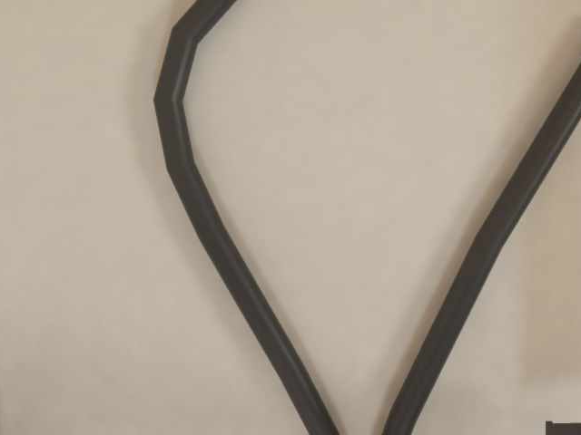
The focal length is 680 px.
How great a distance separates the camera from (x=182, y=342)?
0.144m

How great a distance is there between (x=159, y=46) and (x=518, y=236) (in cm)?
8.4

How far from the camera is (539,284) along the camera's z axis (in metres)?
0.143

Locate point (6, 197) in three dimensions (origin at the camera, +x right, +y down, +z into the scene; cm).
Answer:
(-5.8, -0.4, 14.0)

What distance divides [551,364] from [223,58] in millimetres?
95

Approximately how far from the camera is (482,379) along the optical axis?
0.477 feet

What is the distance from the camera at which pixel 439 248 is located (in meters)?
0.142

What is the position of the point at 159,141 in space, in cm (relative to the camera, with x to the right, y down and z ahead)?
(-2.7, -1.5, 13.9)

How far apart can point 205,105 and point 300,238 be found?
3.3cm

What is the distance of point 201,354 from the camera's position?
0.473ft

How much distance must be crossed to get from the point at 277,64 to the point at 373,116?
0.073 ft

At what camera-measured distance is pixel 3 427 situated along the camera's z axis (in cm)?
14.5

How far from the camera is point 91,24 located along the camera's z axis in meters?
0.137

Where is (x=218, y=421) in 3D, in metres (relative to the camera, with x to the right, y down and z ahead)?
(-0.015, 0.044, 0.146)

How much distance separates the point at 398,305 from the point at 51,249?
2.87 inches

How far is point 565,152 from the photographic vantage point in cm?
14.1

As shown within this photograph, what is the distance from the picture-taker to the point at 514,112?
0.458 feet
